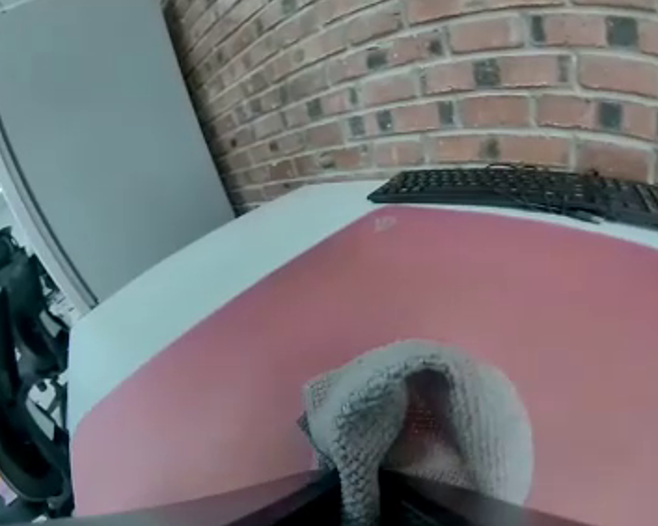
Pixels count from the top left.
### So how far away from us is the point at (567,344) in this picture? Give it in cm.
~12.2 centimetres

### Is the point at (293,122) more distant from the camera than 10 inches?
Yes

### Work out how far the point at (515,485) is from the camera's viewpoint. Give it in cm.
~7.1 centimetres

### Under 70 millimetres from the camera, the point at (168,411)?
No

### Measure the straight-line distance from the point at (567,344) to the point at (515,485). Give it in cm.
~9.2 centimetres

